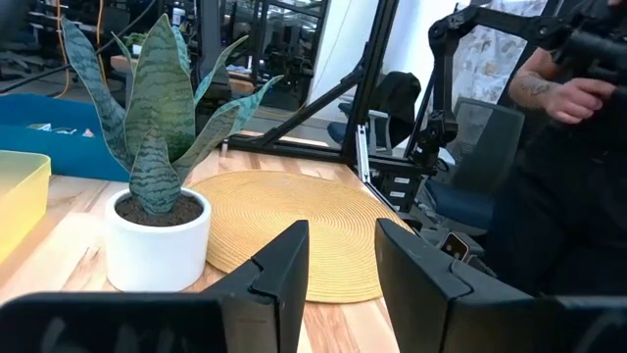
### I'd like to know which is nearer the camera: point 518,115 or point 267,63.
point 518,115

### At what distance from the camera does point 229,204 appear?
0.49 meters

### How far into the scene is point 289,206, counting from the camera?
0.53 meters

